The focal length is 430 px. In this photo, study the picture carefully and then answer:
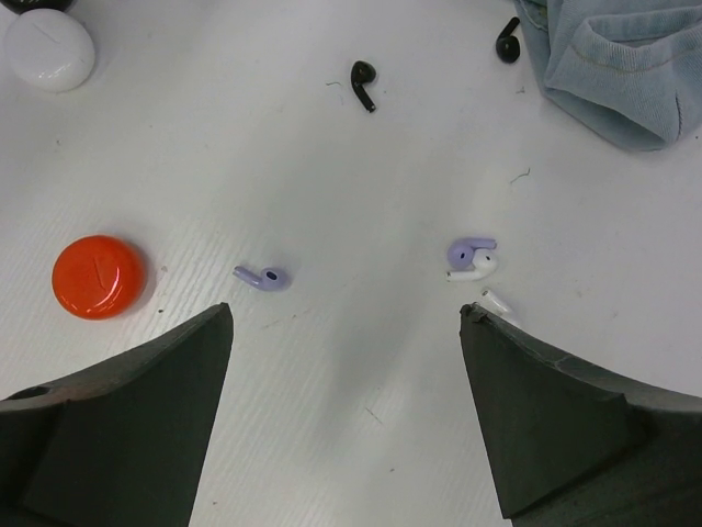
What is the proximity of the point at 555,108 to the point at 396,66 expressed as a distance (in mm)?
109

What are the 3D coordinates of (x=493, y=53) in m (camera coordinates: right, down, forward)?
(0.095, -0.142, 0.285)

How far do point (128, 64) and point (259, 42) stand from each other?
8.5 centimetres

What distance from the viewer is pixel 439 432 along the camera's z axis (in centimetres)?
25.6

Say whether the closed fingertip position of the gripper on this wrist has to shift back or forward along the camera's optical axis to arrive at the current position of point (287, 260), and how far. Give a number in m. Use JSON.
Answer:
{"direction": "forward", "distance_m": 0.114}

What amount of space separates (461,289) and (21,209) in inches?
10.83

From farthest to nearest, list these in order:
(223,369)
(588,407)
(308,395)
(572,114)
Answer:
(572,114)
(308,395)
(223,369)
(588,407)

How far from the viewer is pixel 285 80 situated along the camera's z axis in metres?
0.28

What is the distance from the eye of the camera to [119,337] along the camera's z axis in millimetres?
254

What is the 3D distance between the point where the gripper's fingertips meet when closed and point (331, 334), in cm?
11.3

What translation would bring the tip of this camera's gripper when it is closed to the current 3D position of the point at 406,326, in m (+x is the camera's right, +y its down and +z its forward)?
(0.036, 0.021, 0.112)

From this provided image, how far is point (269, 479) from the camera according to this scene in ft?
0.82

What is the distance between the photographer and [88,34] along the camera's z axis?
0.867 ft

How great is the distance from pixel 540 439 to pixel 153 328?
230 mm

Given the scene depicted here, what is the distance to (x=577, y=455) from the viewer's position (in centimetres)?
7.5

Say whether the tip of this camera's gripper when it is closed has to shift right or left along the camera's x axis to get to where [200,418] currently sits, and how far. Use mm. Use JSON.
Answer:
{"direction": "left", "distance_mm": 40}

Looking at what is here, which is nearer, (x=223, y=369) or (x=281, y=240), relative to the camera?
(x=223, y=369)

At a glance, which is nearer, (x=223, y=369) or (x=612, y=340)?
(x=223, y=369)

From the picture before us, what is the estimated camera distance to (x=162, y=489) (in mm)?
93

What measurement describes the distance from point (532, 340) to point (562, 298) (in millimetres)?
182

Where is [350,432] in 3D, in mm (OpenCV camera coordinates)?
(0, 99, 254)

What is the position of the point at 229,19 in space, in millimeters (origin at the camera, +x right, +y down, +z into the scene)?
(-80, -162, 279)

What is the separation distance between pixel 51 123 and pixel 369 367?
0.821 ft

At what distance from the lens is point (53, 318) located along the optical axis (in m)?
0.25

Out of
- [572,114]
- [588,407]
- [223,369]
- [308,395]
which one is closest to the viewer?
[588,407]

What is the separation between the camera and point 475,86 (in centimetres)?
28.1
